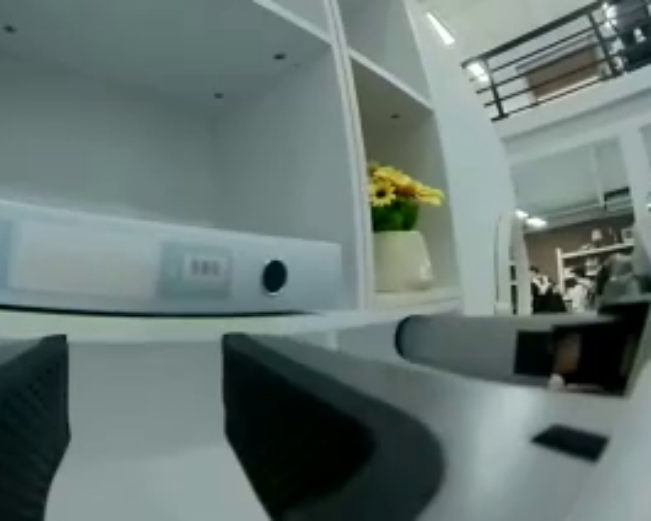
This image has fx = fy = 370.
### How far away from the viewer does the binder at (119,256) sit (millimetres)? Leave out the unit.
205

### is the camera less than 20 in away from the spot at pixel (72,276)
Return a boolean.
true

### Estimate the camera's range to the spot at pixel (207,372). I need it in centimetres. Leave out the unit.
56.7

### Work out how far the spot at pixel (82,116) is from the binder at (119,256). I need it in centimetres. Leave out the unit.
32.5

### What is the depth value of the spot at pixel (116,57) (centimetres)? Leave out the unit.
37.3

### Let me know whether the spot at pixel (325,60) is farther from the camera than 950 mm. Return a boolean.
false

